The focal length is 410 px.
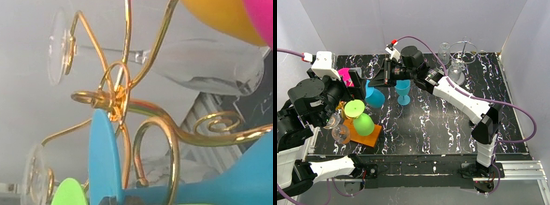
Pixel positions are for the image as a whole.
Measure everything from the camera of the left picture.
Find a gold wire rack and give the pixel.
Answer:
[155,123]

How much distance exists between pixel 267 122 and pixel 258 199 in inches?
17.82

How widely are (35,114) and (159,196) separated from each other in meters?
0.532

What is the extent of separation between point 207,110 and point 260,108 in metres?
0.131

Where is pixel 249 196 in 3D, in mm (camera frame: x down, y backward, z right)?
(35, -150, 42)

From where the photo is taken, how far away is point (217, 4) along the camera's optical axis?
32.0cm

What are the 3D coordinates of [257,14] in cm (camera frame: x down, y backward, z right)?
(-4.9, -23.9, 6.9)

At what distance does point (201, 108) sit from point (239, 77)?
0.107 m

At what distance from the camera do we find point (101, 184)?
0.159 m

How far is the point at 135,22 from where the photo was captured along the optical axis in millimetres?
599

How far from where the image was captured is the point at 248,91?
61.9 cm

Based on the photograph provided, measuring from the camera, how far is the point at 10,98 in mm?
626

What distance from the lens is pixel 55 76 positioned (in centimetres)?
36.6

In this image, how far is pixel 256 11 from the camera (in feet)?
0.781

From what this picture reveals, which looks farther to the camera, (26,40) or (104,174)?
(26,40)

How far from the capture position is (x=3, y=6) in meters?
0.534
